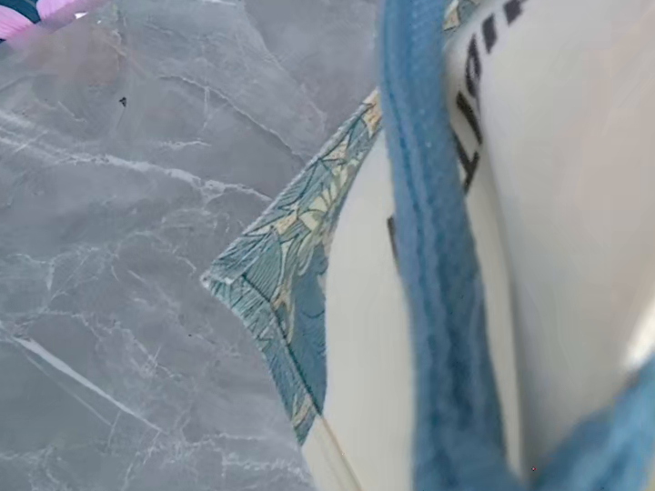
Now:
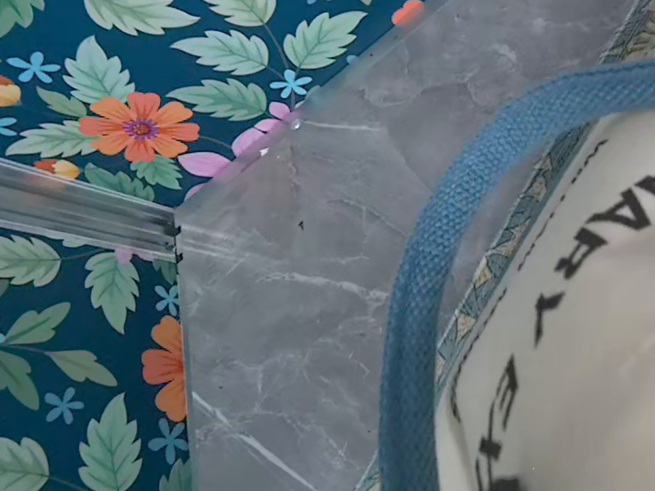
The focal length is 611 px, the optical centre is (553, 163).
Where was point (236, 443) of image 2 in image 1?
[10, 348]
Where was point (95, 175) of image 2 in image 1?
out of view
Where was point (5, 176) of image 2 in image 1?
out of view
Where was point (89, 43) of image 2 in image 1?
out of view
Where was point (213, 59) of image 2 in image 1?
out of view
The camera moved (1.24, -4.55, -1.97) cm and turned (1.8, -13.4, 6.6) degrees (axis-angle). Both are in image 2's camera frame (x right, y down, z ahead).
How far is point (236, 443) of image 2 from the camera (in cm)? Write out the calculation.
Match in image 1: (10, 348)
Lens distortion: small, but non-square pixels can throw off triangulation
Estimated depth ≈ 47.6 cm
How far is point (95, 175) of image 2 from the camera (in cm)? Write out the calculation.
Match in image 1: out of view, so can't triangulate
Estimated depth ≈ 56.1 cm
